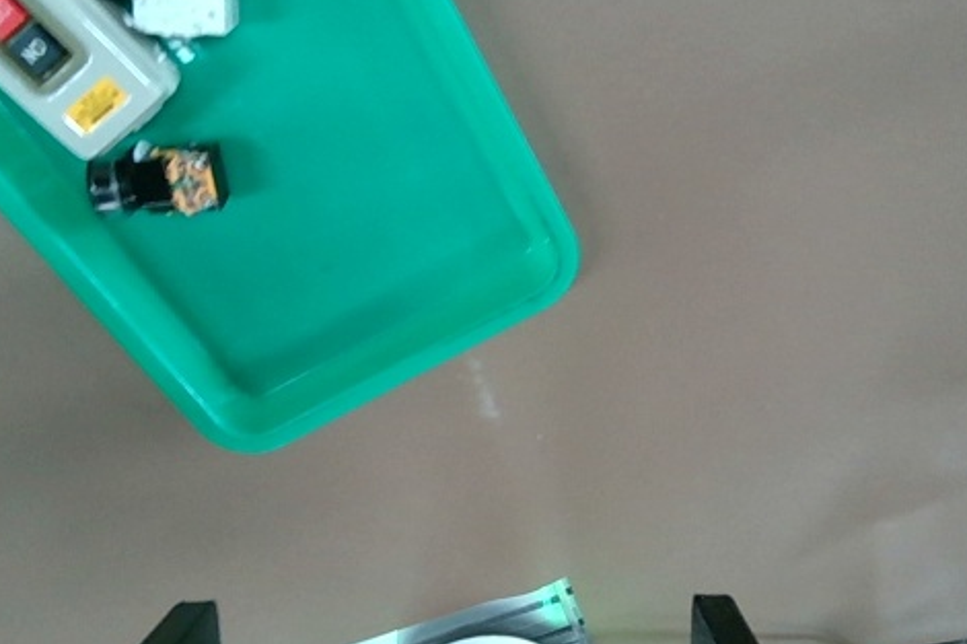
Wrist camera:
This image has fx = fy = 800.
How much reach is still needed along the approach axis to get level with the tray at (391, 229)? 0.327 meters.
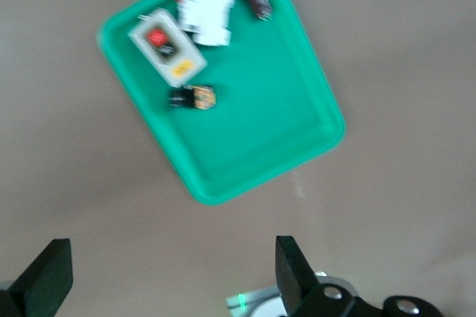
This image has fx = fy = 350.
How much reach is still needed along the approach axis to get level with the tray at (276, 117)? 0.389 meters.
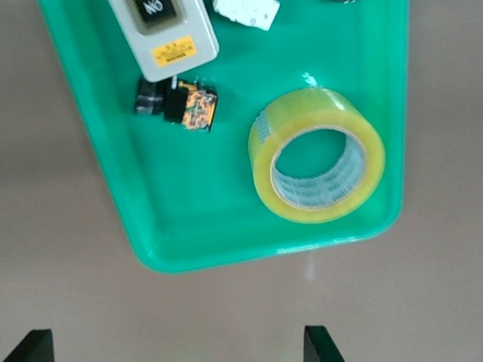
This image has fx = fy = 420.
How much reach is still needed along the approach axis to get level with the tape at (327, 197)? 0.223 meters.
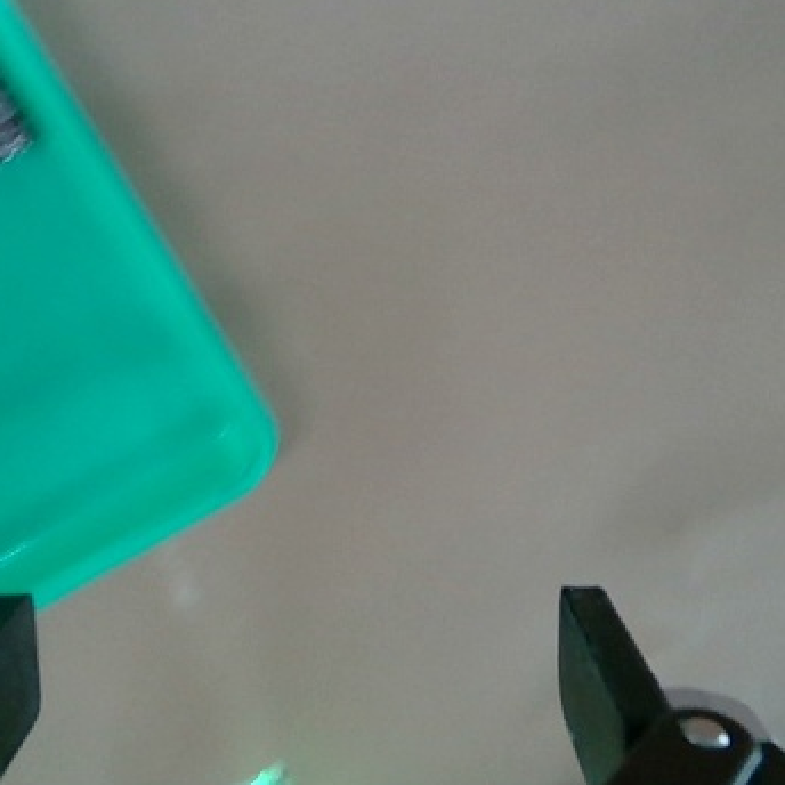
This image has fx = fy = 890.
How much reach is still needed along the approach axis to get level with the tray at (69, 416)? 0.330 meters.
